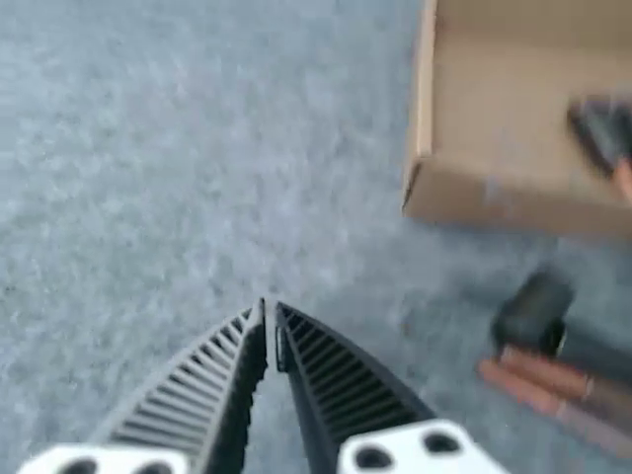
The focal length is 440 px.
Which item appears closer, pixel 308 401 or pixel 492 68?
pixel 308 401

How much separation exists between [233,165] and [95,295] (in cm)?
8.3

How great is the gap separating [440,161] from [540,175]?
0.075 m

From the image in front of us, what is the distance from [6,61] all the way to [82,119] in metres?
0.074

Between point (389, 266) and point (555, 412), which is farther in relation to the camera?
point (389, 266)

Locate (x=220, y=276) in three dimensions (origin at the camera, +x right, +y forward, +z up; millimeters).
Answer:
(-39, 186, -16)

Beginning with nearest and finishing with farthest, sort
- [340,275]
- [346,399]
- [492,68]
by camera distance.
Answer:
[346,399] → [340,275] → [492,68]

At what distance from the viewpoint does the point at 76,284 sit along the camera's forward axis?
186mm

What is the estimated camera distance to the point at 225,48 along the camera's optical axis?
0.840ft

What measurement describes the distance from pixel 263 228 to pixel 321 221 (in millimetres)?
26

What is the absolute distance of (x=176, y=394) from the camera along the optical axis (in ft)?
0.297

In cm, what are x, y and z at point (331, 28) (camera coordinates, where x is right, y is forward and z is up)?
(1.0, 26.5, 12.5)

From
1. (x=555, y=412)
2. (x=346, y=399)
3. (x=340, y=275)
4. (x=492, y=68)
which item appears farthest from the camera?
(x=492, y=68)

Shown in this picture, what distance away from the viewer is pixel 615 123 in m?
0.203

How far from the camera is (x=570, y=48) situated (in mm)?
250

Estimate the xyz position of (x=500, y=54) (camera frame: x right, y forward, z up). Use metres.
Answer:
(0.103, 0.247, 0.102)

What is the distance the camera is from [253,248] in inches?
7.54

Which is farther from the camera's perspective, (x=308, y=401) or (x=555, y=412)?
(x=555, y=412)

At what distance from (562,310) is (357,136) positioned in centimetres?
11.9

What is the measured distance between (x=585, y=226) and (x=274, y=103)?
0.156 m

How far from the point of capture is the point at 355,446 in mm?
72

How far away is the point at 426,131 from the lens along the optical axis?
167 millimetres

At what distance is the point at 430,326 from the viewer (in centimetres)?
17.3
